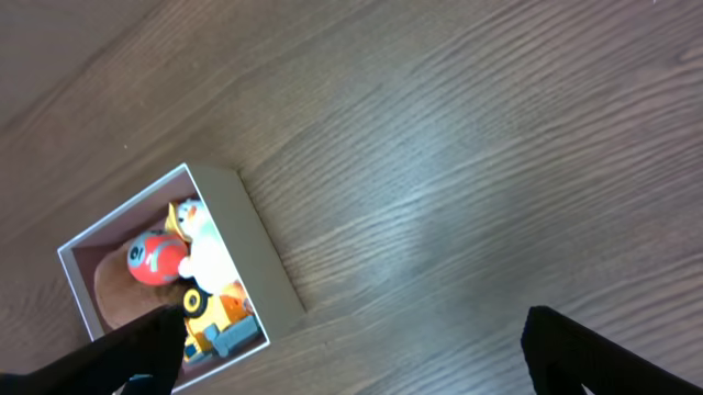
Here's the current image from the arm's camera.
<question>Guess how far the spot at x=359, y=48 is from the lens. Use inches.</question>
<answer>15.6 inches.</answer>
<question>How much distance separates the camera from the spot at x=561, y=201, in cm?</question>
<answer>34.1 centimeters.</answer>
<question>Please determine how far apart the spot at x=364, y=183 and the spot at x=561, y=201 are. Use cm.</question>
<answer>19.6 centimeters.</answer>
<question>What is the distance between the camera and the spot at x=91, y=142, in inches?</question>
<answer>19.5 inches.</answer>
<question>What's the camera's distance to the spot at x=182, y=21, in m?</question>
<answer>0.459 meters.</answer>
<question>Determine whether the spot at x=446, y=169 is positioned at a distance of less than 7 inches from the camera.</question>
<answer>No.</answer>
